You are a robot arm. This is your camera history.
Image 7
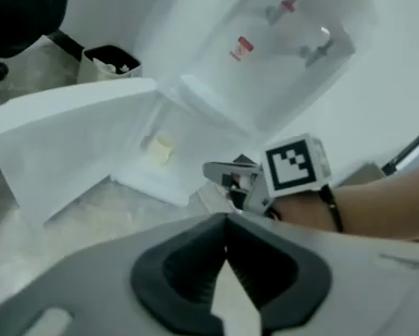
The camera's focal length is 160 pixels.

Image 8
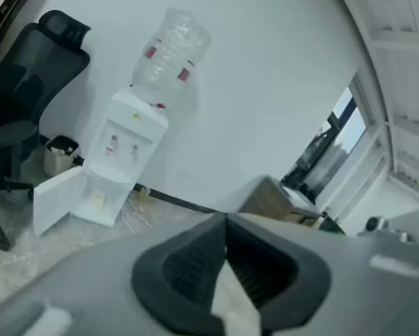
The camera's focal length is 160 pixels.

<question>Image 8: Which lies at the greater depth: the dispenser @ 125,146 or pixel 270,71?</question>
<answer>pixel 270,71</answer>
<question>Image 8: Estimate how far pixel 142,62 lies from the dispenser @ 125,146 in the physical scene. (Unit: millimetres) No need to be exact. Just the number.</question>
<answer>408</answer>
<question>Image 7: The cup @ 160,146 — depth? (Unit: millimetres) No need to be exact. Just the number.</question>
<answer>513</answer>
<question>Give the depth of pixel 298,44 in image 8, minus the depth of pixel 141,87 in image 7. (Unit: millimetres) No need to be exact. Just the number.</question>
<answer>792</answer>
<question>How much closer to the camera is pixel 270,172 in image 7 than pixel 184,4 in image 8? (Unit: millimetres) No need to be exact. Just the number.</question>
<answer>530</answer>
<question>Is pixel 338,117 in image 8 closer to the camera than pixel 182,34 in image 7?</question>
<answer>Nope</answer>
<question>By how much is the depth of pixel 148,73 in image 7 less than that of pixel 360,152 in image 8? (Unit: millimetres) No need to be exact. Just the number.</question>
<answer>1885</answer>
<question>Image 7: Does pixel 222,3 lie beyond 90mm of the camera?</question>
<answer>Yep</answer>
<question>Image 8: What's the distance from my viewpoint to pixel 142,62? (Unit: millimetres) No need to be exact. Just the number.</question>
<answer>625</answer>
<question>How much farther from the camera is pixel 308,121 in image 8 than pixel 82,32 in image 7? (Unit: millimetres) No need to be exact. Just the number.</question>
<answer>1044</answer>
